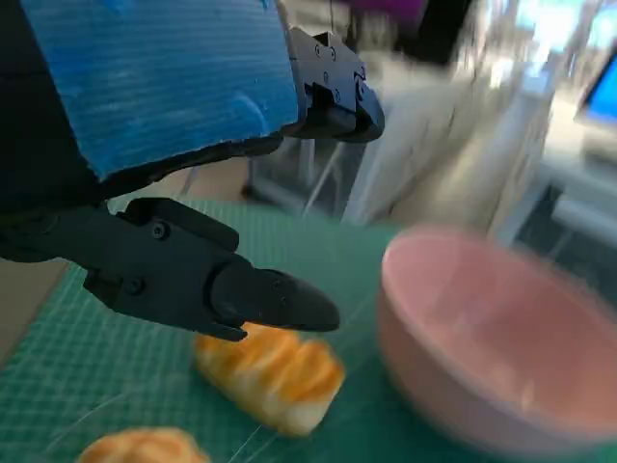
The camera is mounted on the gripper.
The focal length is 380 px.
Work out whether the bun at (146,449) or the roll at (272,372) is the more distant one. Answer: The roll.
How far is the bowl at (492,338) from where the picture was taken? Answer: 35.6 cm.
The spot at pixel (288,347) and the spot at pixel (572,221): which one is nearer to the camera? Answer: The spot at pixel (288,347).
